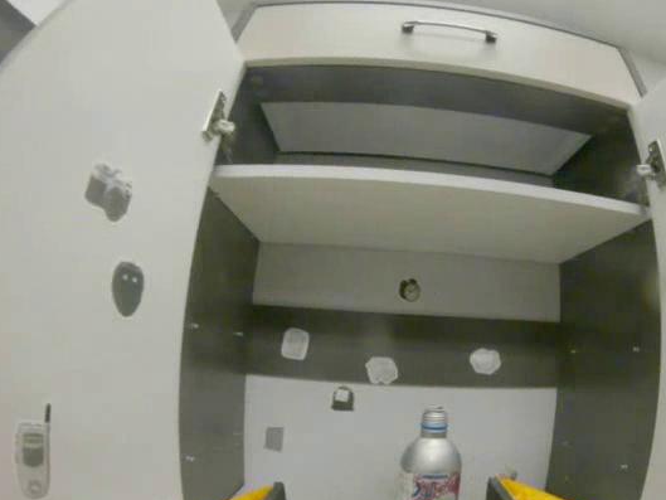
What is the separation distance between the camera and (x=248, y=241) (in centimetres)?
56.2

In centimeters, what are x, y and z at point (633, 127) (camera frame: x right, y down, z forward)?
(36.1, -19.5, 38.0)

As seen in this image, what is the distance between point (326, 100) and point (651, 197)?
414 mm

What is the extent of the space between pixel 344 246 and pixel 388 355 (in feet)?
0.64

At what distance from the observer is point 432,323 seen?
569 millimetres

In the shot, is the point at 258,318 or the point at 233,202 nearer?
the point at 233,202

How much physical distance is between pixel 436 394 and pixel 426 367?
1.97 inches

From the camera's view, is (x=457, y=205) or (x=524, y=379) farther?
(x=524, y=379)

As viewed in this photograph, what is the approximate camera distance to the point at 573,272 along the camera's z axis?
0.53 m

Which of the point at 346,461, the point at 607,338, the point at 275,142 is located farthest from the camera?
the point at 275,142

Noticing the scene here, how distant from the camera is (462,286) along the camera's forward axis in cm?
58.4

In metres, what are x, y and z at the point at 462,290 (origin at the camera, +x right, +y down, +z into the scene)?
(0.195, 0.067, 0.582)

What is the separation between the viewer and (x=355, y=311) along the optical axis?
581 millimetres

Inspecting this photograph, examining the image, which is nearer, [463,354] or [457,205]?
[457,205]

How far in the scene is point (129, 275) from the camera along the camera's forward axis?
248 mm

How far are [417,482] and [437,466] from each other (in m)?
0.03

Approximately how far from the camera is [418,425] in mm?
524

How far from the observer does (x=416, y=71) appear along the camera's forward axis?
41.3 centimetres

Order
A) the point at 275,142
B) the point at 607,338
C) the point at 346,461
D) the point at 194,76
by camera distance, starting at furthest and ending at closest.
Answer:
the point at 275,142
the point at 346,461
the point at 607,338
the point at 194,76

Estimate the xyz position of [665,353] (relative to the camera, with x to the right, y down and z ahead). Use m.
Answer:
(0.326, 0.103, 0.284)

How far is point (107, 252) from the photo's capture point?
0.22 m

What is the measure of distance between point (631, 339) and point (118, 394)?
504 millimetres

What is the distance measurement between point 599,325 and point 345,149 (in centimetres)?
48.0
